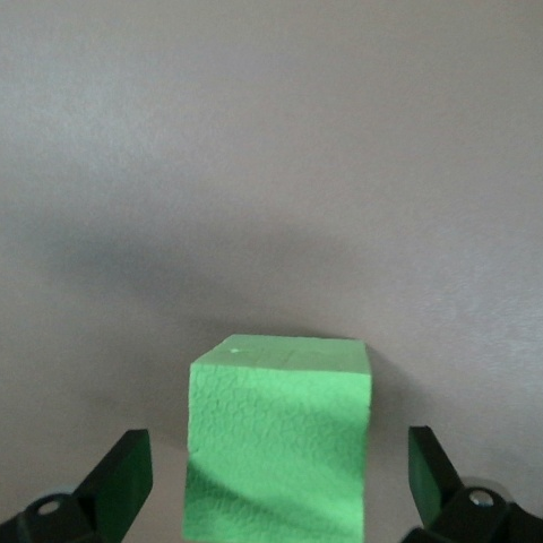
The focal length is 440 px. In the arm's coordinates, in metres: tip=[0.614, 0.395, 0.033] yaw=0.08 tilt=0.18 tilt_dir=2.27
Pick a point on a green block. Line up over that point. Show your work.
Green block: pixel (279, 404)
Where the gripper would land: (280, 432)
Gap right in the picture ≈ 0.004 m
Gap up in the picture ≈ 0.018 m
Picture right, in the arm's axes = (cos(yaw), sin(yaw)) = (cos(0.08), sin(0.08)) = (0.997, 0.080)
Picture up, in the arm's axes = (-sin(yaw), cos(yaw)) = (-0.080, 0.997)
Move = gap right * picture right + gap up * picture up = 0.004 * (0.997, 0.080) + 0.018 * (-0.080, 0.997) = (0.003, 0.018) m
Goal = tip + move = (0.614, 0.395) + (0.003, 0.018) = (0.617, 0.413) m
Distance to move = sqrt(0.003^2 + 0.018^2) = 0.018 m
Already lined up (within 0.02 m)? 0.018 < 0.02, so yes
